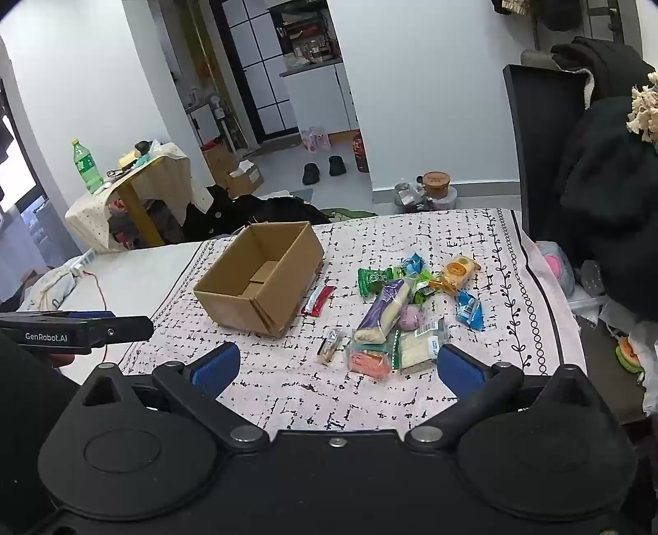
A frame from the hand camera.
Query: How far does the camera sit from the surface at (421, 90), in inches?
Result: 48.4 inches
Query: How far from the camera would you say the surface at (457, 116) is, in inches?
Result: 50.2 inches
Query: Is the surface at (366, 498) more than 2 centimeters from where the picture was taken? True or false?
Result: true
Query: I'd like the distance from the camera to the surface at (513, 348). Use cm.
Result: 36.0 centimeters
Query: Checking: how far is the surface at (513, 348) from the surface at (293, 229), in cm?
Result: 44.6 centimeters
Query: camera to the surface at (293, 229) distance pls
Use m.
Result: 0.598 meters
